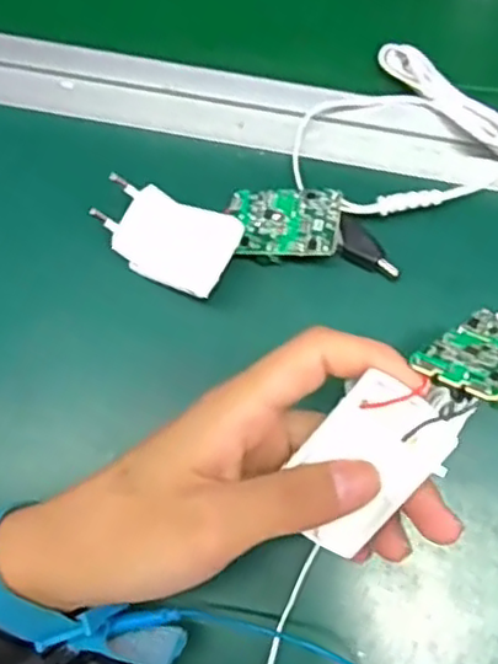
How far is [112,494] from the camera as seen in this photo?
0.252 meters

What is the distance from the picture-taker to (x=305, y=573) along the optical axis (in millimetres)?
339

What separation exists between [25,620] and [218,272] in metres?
0.158

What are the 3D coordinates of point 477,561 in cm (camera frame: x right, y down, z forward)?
(10.3, 10.3, 34.3)

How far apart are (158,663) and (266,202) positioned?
208 millimetres

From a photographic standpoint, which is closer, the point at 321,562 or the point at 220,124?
the point at 321,562

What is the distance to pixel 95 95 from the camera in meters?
0.419

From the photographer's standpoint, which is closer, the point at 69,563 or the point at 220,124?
the point at 69,563

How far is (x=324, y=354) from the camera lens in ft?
0.849

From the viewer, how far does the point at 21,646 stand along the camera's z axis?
281 mm

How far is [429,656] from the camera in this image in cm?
33.6

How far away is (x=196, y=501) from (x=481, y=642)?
172mm

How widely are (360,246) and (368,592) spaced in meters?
0.159

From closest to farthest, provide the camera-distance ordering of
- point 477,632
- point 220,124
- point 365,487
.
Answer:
point 365,487 < point 477,632 < point 220,124

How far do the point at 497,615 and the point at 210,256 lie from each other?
0.664 feet

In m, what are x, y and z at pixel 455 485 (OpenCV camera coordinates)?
(0.095, 0.070, 0.351)

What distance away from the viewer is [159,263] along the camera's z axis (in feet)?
1.169

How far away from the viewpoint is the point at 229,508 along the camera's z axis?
0.790 ft

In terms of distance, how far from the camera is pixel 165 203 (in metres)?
0.360

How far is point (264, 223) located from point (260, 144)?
4.9 centimetres

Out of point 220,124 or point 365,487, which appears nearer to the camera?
point 365,487

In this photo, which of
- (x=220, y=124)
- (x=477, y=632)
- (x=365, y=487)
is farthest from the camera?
(x=220, y=124)

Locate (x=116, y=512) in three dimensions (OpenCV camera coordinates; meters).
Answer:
(-0.041, 0.057, 0.248)
